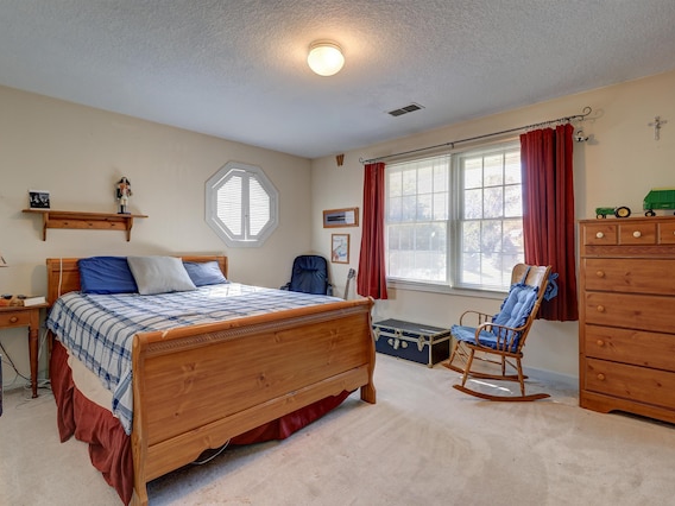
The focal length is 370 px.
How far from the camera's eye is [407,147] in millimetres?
4323

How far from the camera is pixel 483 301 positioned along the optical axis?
3663 mm

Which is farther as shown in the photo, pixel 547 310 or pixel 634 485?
pixel 547 310

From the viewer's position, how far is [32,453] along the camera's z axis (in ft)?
7.01

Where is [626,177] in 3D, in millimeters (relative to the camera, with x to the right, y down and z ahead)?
(2291, -598, 2892)

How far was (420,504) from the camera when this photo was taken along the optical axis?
67.1 inches

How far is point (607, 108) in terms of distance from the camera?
298cm

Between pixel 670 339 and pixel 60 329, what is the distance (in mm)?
4314

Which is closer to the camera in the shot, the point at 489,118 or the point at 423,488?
the point at 423,488

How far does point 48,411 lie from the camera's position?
8.78 ft

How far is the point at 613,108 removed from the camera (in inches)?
116

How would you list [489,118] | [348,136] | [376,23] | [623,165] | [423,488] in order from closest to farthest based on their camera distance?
[423,488]
[376,23]
[623,165]
[489,118]
[348,136]

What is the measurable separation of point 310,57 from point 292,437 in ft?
7.88

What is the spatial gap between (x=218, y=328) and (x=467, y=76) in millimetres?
2540

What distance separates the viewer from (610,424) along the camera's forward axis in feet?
7.94

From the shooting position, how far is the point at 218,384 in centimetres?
190

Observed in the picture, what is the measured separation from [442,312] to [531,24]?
2725mm

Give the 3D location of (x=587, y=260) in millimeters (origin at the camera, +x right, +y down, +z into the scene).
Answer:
(1808, 55, 2641)

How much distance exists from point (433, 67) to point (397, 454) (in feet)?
8.51

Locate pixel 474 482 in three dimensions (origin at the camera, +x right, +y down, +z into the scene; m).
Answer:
(0.69, 1.16, 1.85)

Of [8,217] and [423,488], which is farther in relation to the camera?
[8,217]

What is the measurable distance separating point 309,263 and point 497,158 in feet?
8.93

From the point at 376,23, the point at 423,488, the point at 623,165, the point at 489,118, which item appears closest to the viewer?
the point at 423,488
